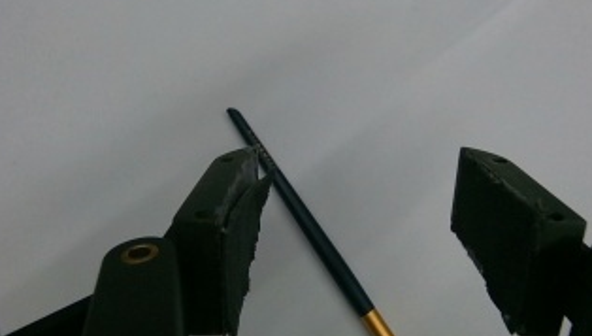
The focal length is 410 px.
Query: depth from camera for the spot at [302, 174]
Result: 191 mm
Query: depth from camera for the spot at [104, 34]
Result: 214 mm
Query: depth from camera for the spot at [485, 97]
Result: 205 mm
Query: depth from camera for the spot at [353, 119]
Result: 200 mm
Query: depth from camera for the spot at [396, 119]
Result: 201 mm
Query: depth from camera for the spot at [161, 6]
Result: 220 mm
